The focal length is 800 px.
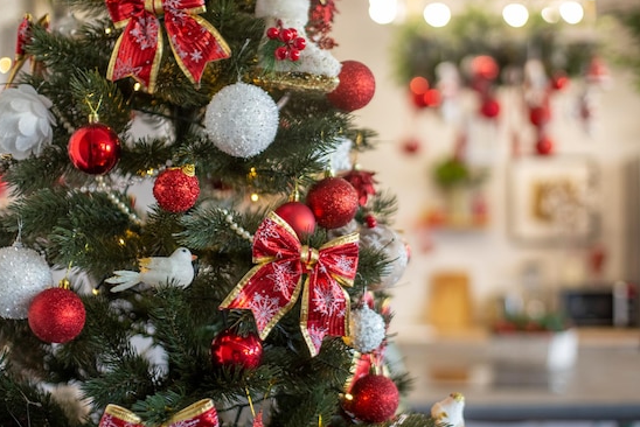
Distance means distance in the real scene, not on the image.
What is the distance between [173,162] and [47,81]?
0.19 m

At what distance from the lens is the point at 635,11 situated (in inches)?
175

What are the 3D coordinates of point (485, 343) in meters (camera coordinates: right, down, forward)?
(0.90, 0.71, 4.30)

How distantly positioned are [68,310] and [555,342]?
1899 mm

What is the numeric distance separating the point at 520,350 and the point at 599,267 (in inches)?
111

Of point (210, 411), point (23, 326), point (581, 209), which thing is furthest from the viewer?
point (581, 209)

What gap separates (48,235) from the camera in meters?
0.89

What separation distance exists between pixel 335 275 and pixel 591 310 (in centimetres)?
430

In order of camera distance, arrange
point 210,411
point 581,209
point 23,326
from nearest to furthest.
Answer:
point 210,411
point 23,326
point 581,209

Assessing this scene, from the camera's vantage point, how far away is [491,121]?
4.55 meters

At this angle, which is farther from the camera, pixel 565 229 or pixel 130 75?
pixel 565 229

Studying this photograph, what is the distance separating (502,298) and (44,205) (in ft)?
13.9

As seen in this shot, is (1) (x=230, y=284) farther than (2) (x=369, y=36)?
No

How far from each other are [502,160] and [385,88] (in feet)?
2.86

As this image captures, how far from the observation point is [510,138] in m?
5.04

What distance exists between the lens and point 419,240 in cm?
506

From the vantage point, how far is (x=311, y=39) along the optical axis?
105cm

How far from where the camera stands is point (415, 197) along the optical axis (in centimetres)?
509

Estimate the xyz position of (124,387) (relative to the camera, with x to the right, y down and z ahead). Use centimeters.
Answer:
(-21, 19, 87)

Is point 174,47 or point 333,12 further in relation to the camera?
point 333,12

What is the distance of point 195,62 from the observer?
0.89m

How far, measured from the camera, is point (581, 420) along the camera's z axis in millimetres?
1900

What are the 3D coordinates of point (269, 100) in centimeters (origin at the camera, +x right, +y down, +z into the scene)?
(-6, -13, 89)
